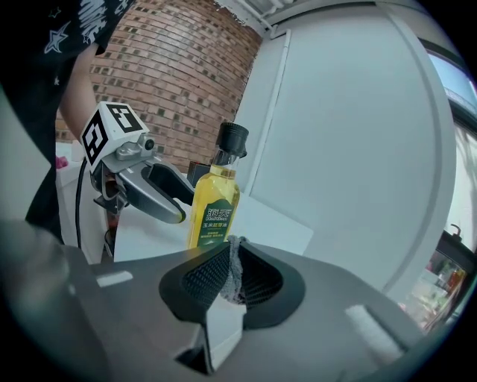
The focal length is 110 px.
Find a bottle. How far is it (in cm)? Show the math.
Pixel: (218, 192)
Edges: (197, 183), (239, 191)
Span in the image = √((239 - 197)² + (191 - 183)²) = 43 px
True span ≈ 4.8 cm
Depth = focal length × true span / span in the image = 110 × 4.8 / 43 = 12.3 cm
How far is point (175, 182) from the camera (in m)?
0.180
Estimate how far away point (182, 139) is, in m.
0.705
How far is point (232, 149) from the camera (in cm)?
11.0
